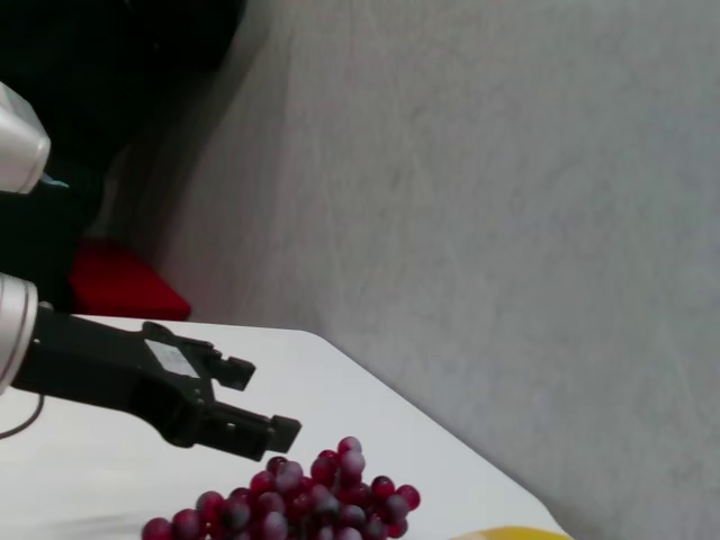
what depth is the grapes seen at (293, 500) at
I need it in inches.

17.9 inches

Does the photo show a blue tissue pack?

no

